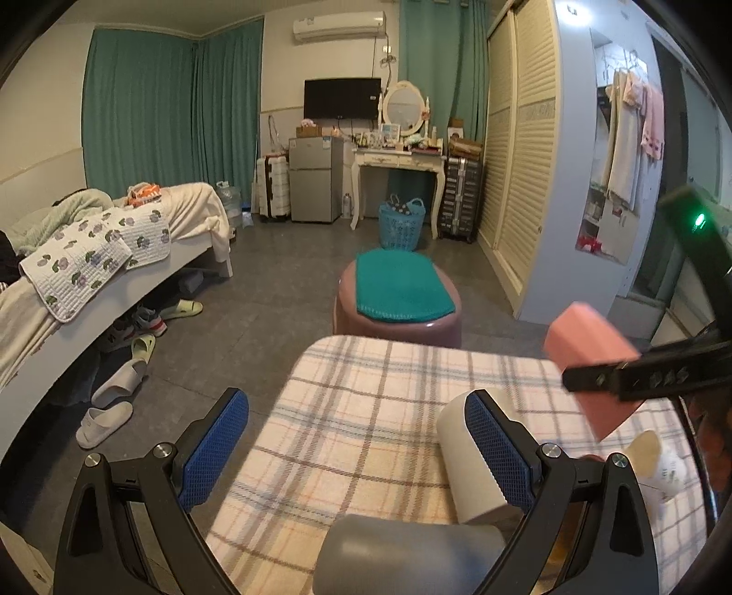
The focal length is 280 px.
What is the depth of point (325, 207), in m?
2.43
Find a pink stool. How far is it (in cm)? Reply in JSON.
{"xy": [443, 331], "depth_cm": 47.7}
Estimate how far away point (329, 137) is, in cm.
208.3
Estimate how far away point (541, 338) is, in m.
1.17
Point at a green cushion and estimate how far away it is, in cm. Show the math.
Location: (400, 286)
Endpoints: (356, 285), (443, 285)
Size in the image = 443 - 356 = 87 px
Real size ≈ 18.4 cm
Depth = focal length * real size / size in the image = 280 * 18.4 / 87 = 59.2 cm
